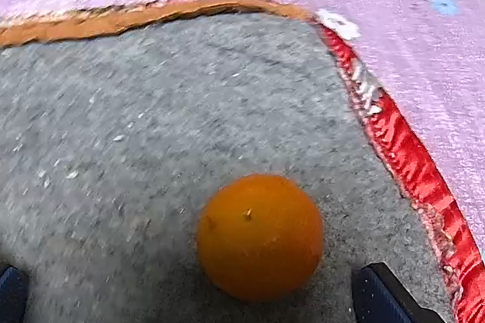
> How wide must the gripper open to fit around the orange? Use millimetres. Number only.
33
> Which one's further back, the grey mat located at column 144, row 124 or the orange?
grey mat
